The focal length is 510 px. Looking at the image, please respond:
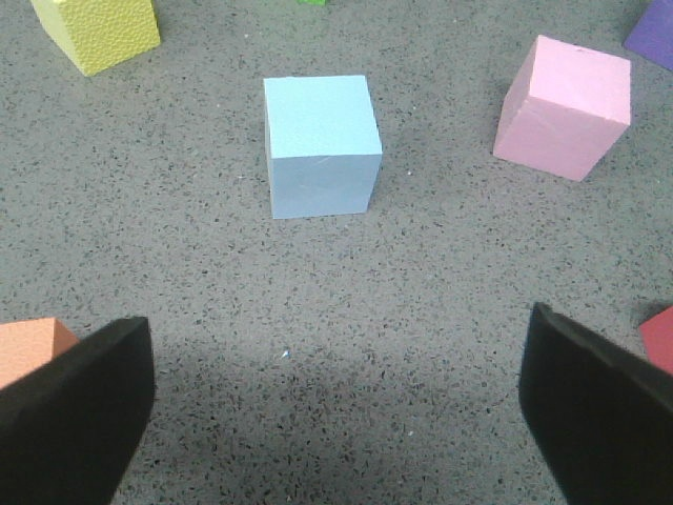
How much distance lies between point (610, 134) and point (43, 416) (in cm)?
33.3

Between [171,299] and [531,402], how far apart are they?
0.229 metres

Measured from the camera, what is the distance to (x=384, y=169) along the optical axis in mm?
348

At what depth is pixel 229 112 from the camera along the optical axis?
36.0 centimetres

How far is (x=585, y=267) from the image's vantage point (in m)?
0.324

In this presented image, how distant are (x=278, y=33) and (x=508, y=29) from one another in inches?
7.61

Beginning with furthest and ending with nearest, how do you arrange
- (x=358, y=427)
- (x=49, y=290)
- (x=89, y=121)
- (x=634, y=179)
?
(x=634, y=179) > (x=89, y=121) > (x=49, y=290) > (x=358, y=427)

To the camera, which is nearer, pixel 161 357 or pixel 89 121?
pixel 161 357

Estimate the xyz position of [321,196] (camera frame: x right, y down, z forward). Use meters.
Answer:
(-0.010, -0.019, 0.306)

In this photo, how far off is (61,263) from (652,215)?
373mm

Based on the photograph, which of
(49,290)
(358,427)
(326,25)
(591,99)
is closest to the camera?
(358,427)

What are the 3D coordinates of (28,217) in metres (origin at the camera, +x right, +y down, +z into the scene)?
(-0.180, -0.007, 0.304)

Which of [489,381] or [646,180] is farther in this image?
[646,180]

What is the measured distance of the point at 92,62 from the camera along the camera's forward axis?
35.8 cm

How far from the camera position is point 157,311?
11.11 inches

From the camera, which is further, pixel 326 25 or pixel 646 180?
pixel 326 25

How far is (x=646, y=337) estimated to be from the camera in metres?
0.300

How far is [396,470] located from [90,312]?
0.179 meters

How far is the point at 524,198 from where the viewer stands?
347mm

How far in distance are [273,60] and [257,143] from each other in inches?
3.20

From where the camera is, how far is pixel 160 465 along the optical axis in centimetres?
24.5

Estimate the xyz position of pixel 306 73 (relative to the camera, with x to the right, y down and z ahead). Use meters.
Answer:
(-0.023, -0.117, 0.388)

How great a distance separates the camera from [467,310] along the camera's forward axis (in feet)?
0.988
